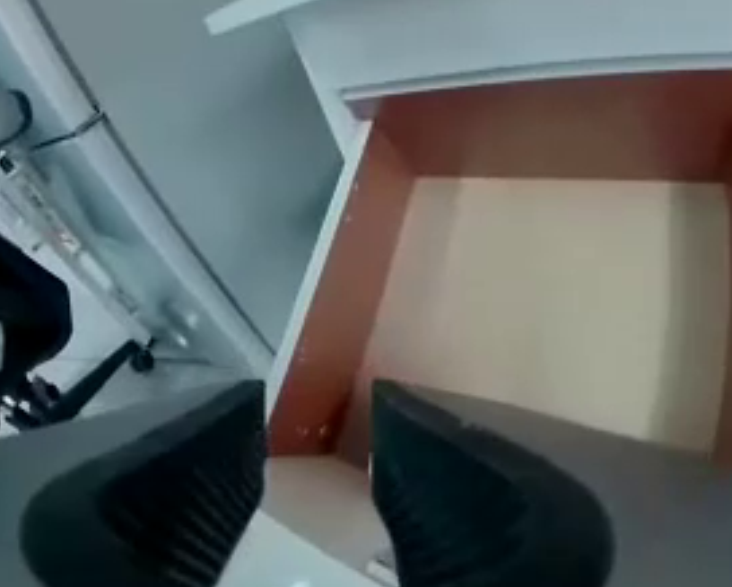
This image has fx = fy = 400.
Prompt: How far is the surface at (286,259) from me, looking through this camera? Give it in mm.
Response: 838 millimetres.

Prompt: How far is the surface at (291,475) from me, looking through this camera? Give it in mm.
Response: 271 millimetres.

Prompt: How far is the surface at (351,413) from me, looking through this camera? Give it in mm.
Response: 354 millimetres.

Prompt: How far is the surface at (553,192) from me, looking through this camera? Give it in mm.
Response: 325 millimetres.

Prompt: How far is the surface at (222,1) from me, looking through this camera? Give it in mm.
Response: 560 millimetres.

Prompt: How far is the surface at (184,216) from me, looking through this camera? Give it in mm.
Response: 599 millimetres.

